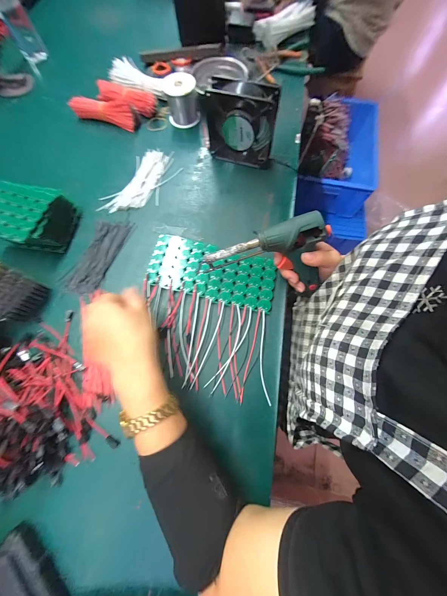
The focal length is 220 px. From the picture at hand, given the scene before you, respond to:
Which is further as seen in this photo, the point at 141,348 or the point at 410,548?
the point at 141,348

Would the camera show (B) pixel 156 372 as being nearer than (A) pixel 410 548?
No

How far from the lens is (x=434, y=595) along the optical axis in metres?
0.101

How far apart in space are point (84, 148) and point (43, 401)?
514 millimetres

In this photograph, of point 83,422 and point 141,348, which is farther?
point 83,422

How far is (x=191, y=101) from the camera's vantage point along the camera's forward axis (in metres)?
0.461

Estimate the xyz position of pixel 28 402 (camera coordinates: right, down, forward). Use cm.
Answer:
(-26.4, 14.2, 29.8)

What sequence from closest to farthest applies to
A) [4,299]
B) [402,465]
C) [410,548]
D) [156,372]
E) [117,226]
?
[410,548] → [402,465] → [156,372] → [4,299] → [117,226]

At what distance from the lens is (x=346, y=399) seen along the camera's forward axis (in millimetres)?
184

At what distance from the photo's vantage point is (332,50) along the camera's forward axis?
791mm

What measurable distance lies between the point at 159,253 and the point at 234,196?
7.61 inches

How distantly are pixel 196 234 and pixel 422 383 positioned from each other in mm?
366

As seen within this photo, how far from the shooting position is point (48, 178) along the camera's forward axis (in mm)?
457

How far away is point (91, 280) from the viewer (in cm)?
38.2

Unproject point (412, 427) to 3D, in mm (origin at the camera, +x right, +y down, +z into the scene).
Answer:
(125, 86, 146)

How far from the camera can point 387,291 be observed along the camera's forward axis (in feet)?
0.698

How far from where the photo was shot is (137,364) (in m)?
0.237

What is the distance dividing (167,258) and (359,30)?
1162 mm

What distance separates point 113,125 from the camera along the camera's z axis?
0.514 metres

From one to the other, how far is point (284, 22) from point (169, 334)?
2.680ft

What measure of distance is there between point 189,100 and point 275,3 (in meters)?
0.491

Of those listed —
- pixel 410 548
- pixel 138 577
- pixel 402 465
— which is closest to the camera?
pixel 410 548

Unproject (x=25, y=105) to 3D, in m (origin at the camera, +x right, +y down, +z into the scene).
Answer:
(-0.484, -0.470, 0.537)
